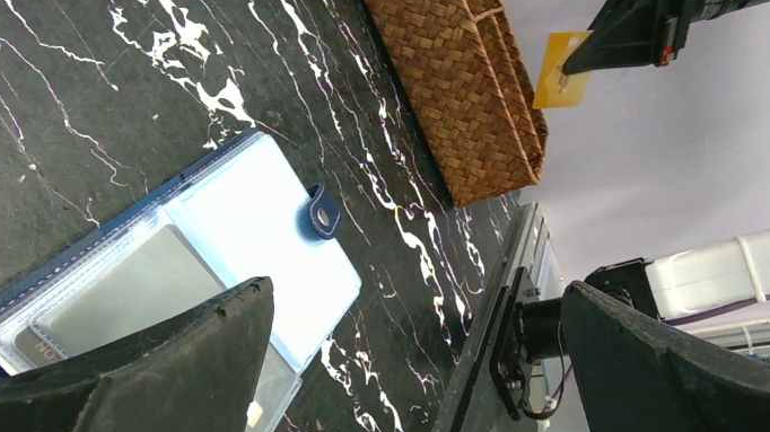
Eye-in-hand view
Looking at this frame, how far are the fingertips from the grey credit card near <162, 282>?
9.1 cm
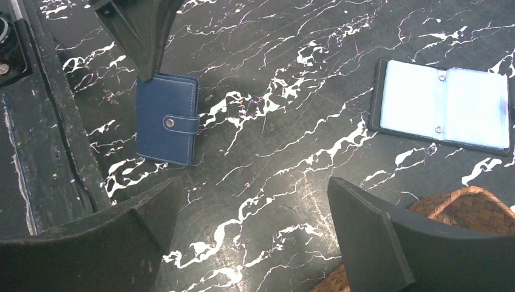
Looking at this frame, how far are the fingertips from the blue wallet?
18.4 cm
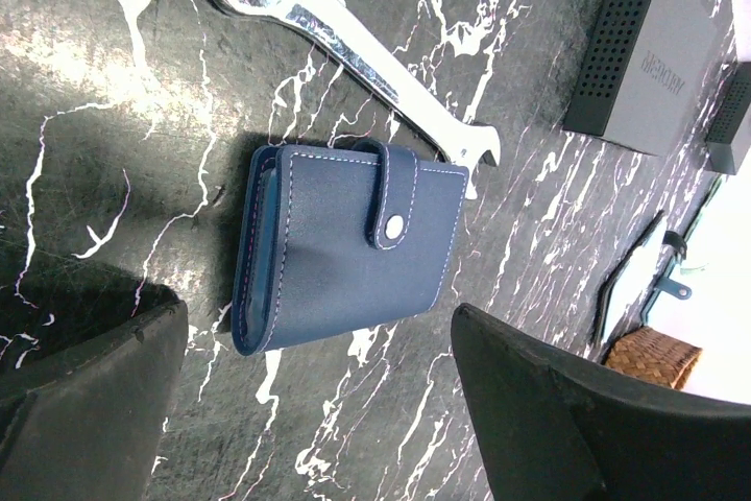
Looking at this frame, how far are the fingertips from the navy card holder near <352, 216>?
3.6 cm
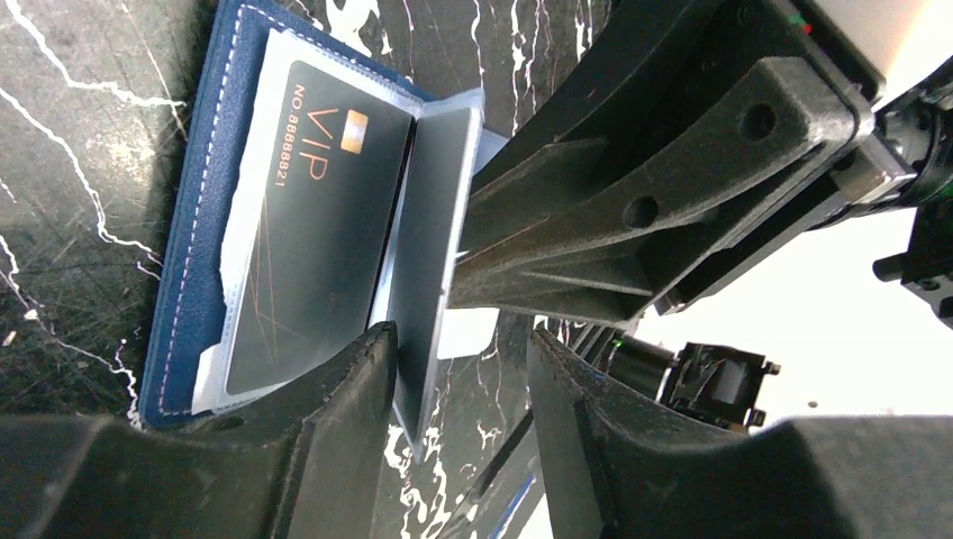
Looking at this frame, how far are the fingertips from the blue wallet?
7.3 cm
